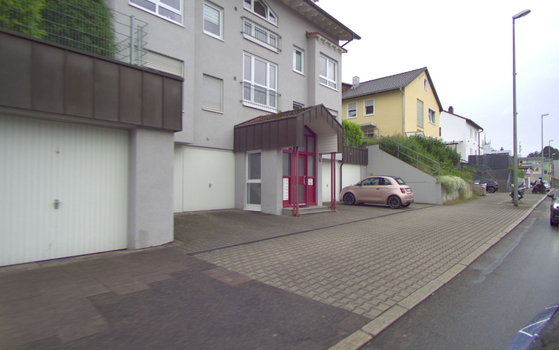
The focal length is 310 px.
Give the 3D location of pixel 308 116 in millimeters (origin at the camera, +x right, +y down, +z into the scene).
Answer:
(1042, -2013, 11223)

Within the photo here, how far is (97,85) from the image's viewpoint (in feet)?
18.1

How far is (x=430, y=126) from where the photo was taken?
3150cm

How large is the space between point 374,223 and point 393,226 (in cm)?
68

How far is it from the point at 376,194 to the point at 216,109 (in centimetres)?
852

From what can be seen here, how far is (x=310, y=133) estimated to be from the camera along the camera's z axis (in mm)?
13492

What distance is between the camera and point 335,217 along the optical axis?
437 inches

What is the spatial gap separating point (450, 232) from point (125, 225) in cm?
783

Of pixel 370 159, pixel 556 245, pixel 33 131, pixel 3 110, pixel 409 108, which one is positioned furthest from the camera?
pixel 409 108

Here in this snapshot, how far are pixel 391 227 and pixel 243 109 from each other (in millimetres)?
7550

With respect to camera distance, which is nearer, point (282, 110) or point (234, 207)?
point (234, 207)

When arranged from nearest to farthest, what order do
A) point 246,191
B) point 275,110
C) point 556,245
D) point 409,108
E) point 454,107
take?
point 556,245
point 246,191
point 275,110
point 409,108
point 454,107

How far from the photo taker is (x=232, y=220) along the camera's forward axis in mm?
9716

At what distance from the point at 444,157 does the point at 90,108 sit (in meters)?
21.7

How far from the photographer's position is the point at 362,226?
925 cm

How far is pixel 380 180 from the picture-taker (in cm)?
1527

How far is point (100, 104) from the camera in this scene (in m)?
5.53

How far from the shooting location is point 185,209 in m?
11.3

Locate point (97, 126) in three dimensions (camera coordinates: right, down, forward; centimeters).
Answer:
(-348, -88, 597)

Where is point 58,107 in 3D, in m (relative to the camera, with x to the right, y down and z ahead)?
(-3.58, -1.05, 5.06)

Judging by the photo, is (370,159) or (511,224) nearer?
(511,224)

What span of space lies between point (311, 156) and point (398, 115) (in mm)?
16722
